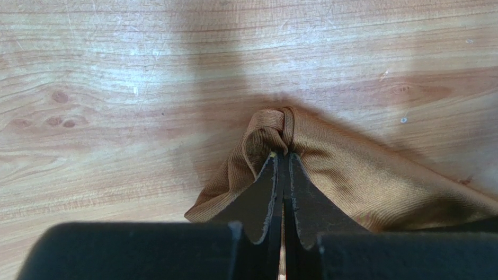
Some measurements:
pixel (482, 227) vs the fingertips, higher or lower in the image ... Lower.
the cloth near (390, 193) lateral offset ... 2.1 in to the right.
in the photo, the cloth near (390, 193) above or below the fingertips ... Below.
